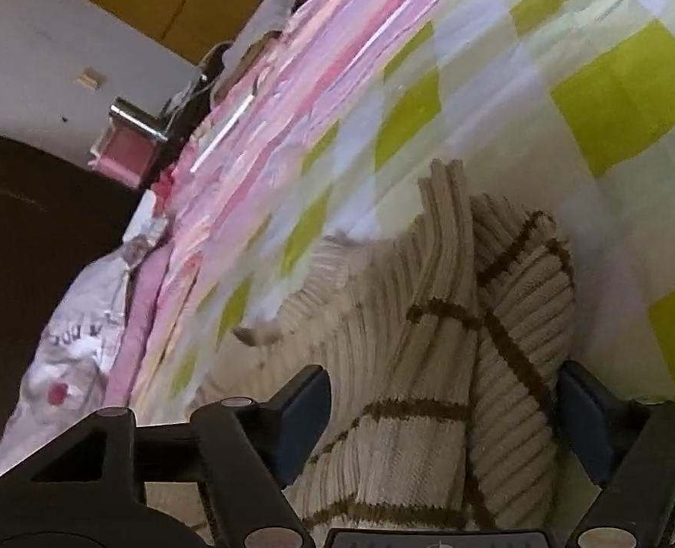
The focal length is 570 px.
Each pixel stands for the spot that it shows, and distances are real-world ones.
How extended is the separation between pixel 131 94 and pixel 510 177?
2.022 meters

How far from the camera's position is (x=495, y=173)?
0.732 ft

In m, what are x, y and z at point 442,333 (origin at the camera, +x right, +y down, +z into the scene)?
(0.024, 0.014, 0.129)

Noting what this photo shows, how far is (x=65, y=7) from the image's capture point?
193.9cm

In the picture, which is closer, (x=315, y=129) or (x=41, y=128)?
(x=315, y=129)

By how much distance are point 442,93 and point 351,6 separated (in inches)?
17.39

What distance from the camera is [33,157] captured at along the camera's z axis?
1408mm

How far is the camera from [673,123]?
0.153 m

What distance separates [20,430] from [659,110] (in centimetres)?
87.5

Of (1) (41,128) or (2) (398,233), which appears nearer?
(2) (398,233)

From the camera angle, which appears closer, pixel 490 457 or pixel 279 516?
pixel 279 516

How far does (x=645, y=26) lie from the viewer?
0.594 ft

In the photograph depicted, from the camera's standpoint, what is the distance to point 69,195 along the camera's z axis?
1406 mm

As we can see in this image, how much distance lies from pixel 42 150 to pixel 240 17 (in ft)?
3.384

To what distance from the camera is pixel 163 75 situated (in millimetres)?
2112

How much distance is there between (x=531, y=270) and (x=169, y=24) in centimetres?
234.0

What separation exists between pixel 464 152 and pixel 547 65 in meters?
0.055

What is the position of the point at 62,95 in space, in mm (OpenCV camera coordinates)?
(-969, -582, 1728)

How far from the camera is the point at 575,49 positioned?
0.213 metres

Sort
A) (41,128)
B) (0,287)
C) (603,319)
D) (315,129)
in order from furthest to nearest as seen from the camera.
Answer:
(41,128), (0,287), (315,129), (603,319)

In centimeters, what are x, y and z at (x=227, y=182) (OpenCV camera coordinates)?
(-16.5, -13.2, 82.5)

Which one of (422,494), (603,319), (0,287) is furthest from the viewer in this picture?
(0,287)

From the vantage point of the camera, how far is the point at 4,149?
1.374 meters
